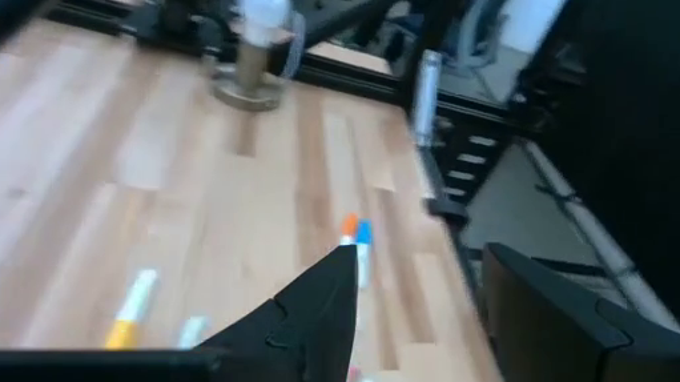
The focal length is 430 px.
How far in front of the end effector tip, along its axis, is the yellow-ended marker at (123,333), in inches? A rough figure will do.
Approx. 6 in.
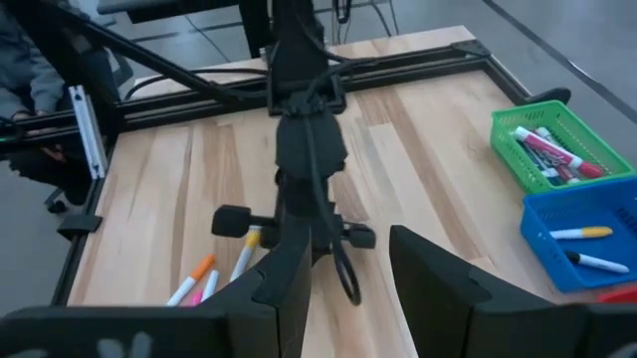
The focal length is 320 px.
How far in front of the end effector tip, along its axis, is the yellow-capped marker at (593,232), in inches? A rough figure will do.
Approx. 10 in.
